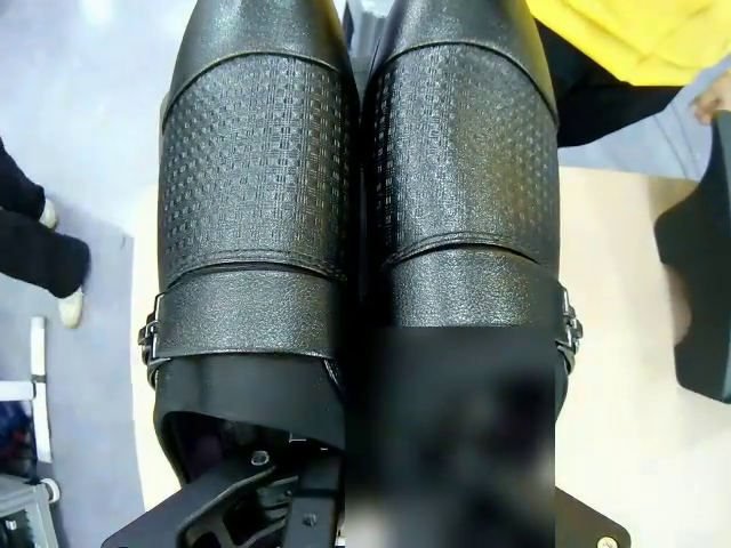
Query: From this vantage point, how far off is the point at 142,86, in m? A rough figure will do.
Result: 1.22 m.
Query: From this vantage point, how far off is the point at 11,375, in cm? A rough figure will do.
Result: 102 cm.
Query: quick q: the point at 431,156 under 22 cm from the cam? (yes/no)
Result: Yes.
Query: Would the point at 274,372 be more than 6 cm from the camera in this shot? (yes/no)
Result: Yes.
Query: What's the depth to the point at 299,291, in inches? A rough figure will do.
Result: 4 in.
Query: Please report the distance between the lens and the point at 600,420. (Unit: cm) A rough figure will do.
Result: 30 cm.
